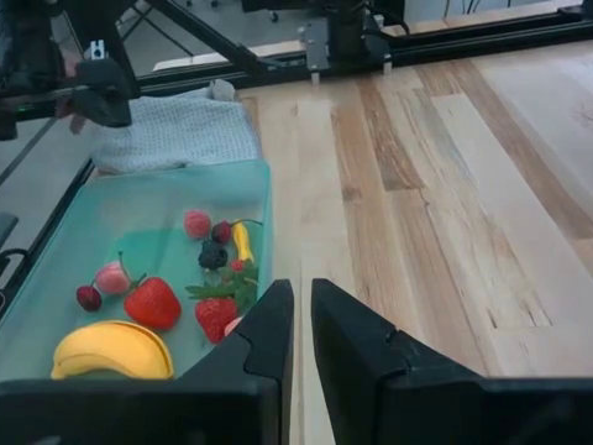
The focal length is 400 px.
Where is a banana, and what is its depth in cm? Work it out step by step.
Position in the image: (115, 345)
Edge pixels: (56, 349), (167, 349)
Apparent size = 167 - 56 = 111 px
Real size ~ 8.3 cm
Depth = focal length * real size / apparent size = 400 * 8.3 / 111 = 29.9 cm
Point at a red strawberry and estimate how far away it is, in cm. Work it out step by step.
Position in the image: (153, 308)
Edge pixels: (135, 288), (173, 325)
Apparent size = sqrt((173 - 135)**2 + (325 - 288)**2) = 53 px
Real size ~ 4.3 cm
Depth = focal length * real size / apparent size = 400 * 4.3 / 53 = 32.5 cm
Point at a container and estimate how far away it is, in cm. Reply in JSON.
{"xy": [129, 208], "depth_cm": 41.4}
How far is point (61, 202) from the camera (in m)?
0.492
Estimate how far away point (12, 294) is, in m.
0.378
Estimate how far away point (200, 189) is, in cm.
40.3
